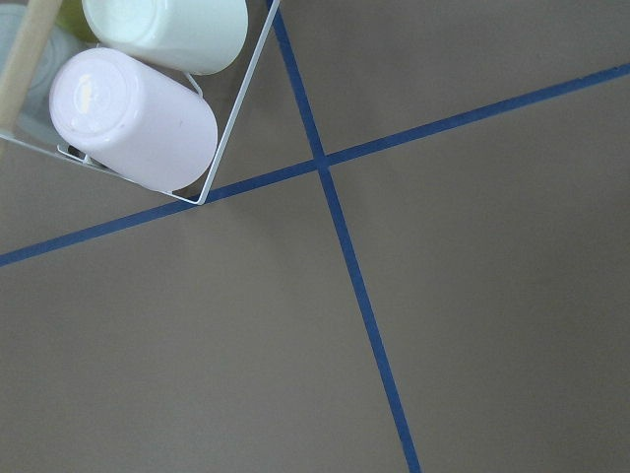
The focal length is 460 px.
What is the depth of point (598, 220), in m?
0.388
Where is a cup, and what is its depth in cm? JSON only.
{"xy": [119, 110], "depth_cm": 23.6}
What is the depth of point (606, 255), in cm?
38.8
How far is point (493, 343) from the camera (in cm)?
39.1
